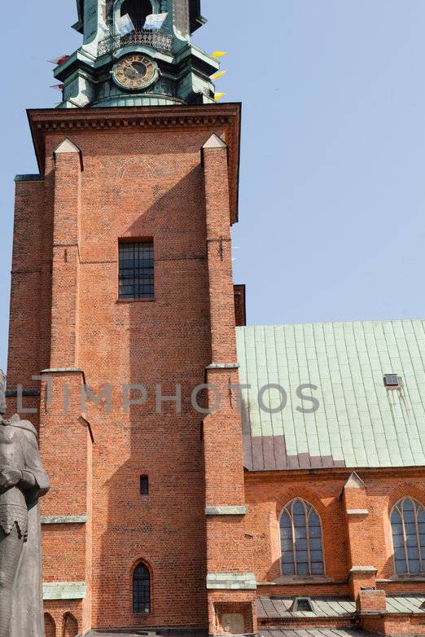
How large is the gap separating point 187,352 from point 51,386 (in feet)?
14.4

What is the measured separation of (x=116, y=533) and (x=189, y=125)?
13.7m

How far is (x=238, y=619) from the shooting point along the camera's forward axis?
3104 cm

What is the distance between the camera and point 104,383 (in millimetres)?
34809

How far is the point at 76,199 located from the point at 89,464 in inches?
348

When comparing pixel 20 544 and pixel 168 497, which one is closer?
pixel 20 544

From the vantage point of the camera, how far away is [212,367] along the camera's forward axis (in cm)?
3381

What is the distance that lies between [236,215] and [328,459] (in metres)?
10.9

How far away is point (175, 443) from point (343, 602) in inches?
264

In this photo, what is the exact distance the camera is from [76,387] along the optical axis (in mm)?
33314

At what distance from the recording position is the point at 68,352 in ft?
112

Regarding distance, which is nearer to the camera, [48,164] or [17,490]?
[17,490]

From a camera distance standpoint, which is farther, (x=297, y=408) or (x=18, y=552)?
(x=297, y=408)

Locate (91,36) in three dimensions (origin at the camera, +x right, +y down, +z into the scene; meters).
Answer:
(-4.28, -9.91, 41.99)

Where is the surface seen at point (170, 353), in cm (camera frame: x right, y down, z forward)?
(-125, 106, 3516)

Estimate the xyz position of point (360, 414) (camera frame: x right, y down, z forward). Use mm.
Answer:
(4803, 3128, 38727)

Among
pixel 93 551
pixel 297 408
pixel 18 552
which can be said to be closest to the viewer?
pixel 18 552

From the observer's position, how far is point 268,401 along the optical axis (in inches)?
1543

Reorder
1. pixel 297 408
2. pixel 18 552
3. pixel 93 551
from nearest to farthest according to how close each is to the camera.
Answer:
pixel 18 552, pixel 93 551, pixel 297 408

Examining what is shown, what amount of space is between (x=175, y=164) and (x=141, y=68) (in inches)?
164

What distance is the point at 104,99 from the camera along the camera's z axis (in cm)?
3996

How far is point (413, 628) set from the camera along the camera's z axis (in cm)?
3078

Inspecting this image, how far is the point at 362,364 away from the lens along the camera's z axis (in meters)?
41.4
